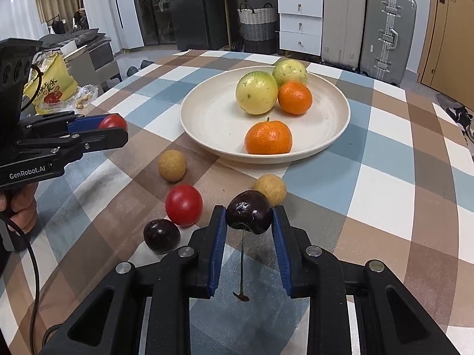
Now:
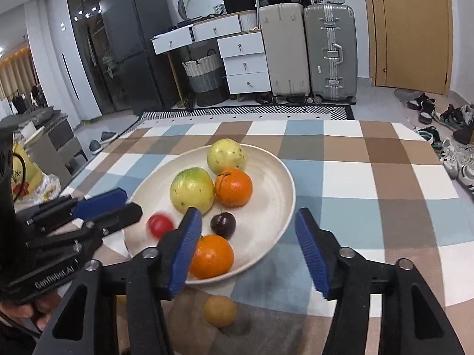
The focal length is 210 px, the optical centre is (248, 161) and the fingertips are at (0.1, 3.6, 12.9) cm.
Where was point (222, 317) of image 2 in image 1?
[275, 190]
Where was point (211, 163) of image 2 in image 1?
[277, 75]
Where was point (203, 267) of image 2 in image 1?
[263, 142]
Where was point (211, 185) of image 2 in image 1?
[276, 89]
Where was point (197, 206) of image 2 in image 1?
[261, 102]
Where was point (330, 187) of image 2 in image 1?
[374, 125]
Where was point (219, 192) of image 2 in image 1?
[281, 98]
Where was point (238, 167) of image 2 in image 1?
[302, 83]
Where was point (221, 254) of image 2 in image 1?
[282, 137]
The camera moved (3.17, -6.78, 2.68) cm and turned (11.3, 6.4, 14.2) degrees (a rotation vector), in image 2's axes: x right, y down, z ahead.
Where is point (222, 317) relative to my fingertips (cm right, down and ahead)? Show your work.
In image 1: (275, 190)
Lens distortion: too large to triangulate
Depth ≈ 12.7 cm
Right of the camera ≈ -1.9 cm
Down from the camera ≈ 11.9 cm
Offset = (right, down, depth) - fingertips = (-1.9, 11.9, 12.7) - (0.1, 3.6, 12.9) = (-2.0, 8.3, -0.2) cm
Would the fingertips close on that exact spot? no
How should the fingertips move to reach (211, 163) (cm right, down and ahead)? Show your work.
In image 1: (277, 75)
Lens distortion: too large to triangulate
Depth ≈ 26.0 cm
Right of the camera = (x - centre x) × depth / focal length = (211 - 248) × 26.0 / 210 = -4.6 cm
Down from the camera = (y - centre y) × depth / focal length = (163 - 161) × 26.0 / 210 = 0.2 cm
Offset = (right, down, depth) - fingertips = (-4.6, 0.2, 26.0) - (0.1, 3.6, 12.9) = (-4.7, -3.4, 13.1) cm
Would the fingertips close on that exact spot? no
